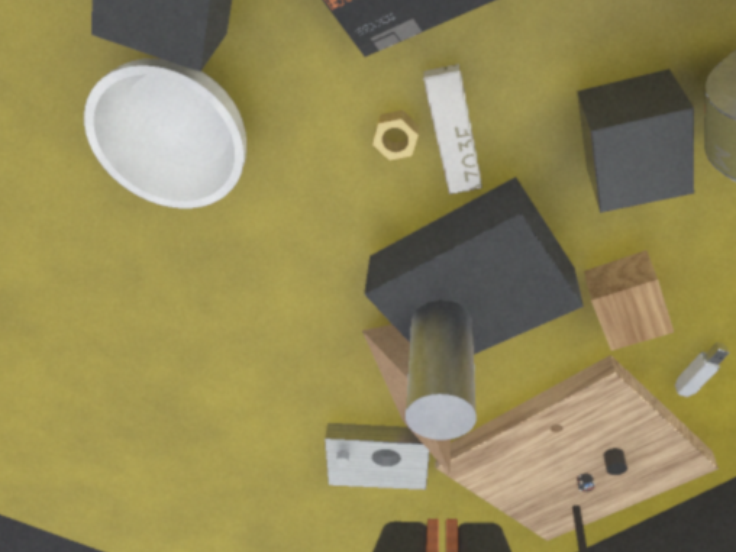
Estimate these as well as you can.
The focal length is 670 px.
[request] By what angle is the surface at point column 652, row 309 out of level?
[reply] about 0 deg
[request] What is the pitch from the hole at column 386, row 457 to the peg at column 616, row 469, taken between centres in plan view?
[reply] about 6 inches
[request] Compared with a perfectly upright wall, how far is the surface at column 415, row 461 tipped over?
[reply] about 90 deg
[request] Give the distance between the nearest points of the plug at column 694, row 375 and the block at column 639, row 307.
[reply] about 2 inches
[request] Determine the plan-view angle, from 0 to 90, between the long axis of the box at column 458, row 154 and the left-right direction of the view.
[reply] about 74 deg
